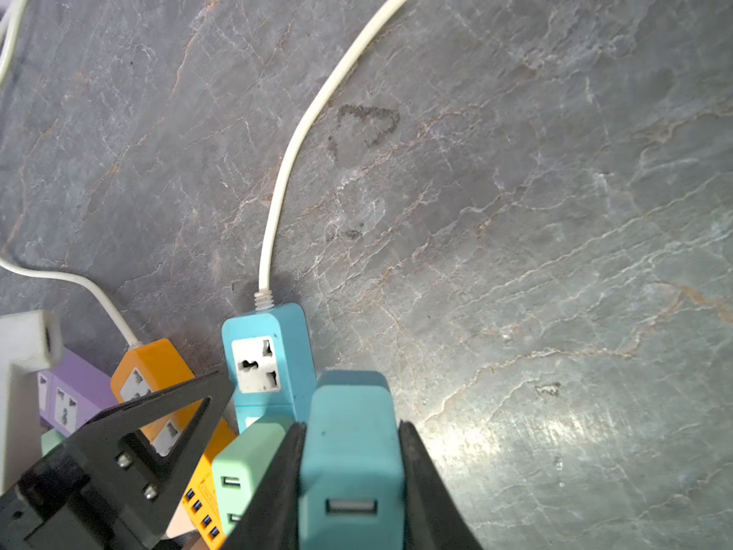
The Euclidean distance from the spot at pixel (507,64) to the pale green plug @ (244,462) measures 0.24 m.
A straight line from the spot at pixel (143,77) to the teal plug @ (351,457) would be 0.33 m long.
The z-distance from the camera to the spot at pixel (507,64) is 0.17 m.
